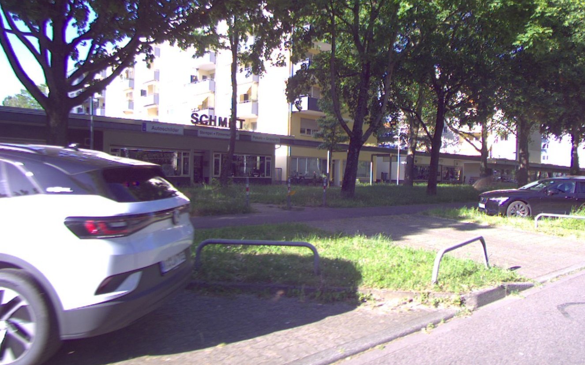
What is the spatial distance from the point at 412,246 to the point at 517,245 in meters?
2.60

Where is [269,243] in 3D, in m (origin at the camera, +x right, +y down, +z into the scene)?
(-0.40, 1.05, 7.83)

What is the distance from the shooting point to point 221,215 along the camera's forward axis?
10.9m

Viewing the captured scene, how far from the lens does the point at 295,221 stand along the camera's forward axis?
9.89 metres

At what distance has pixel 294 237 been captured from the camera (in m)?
8.16

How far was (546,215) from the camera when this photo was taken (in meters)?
12.4

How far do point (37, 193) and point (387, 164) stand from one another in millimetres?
45374

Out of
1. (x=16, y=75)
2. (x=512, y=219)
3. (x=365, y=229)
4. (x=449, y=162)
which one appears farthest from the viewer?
(x=449, y=162)

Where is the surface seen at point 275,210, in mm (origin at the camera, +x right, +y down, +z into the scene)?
(-464, 771, 12624)

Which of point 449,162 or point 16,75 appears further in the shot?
point 449,162

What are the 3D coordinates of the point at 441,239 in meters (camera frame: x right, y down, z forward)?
(3.04, 1.12, 8.90)

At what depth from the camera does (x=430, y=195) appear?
1929 cm

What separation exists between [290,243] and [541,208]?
32.0 feet

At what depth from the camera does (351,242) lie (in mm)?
7482

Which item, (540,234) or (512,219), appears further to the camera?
(512,219)

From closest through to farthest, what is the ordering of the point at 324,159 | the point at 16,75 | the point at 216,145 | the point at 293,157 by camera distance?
the point at 16,75 < the point at 216,145 < the point at 293,157 < the point at 324,159

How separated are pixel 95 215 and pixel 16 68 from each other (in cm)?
963

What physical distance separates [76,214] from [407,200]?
15.7 metres

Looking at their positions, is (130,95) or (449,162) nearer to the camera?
(449,162)

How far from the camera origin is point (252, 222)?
9.97 m

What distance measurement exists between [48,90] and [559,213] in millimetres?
13231

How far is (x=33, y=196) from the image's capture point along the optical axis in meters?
3.22

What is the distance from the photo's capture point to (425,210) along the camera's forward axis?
1378cm
